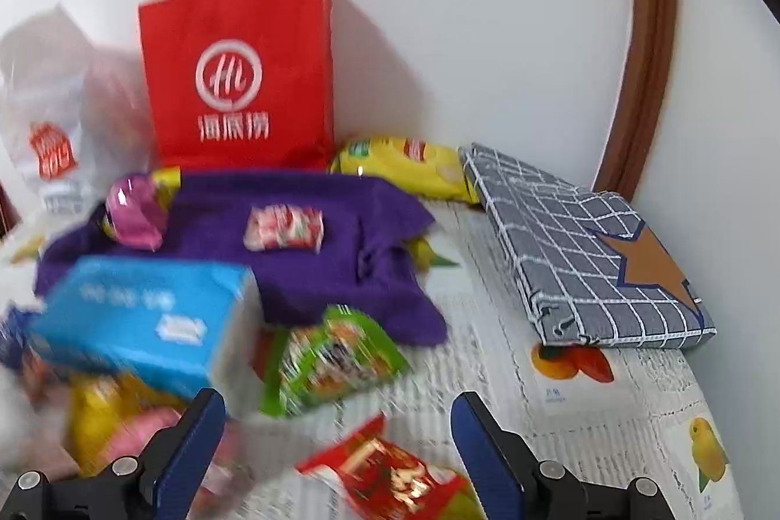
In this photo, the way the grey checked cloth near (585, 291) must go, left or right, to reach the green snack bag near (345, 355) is left.
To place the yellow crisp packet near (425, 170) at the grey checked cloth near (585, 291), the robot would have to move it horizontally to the right in the image.
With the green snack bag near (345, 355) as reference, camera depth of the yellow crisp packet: farther.
